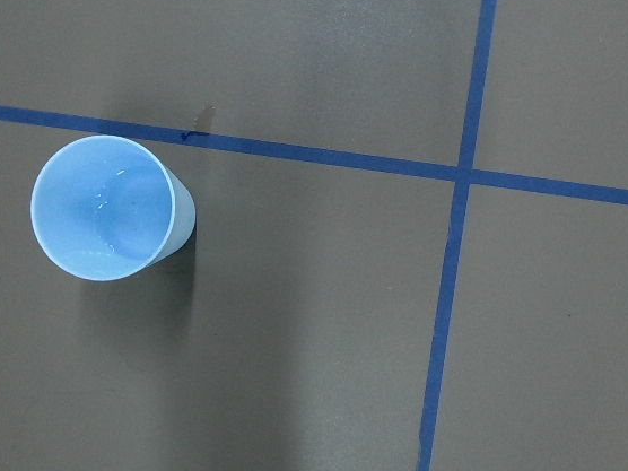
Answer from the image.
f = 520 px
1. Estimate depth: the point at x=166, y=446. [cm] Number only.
35.7
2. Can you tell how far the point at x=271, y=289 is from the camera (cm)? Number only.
35.5
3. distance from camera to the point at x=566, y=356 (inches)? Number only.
13.8
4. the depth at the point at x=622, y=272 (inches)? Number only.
13.7
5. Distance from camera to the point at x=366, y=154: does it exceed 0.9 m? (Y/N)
N
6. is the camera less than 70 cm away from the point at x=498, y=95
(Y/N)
Y
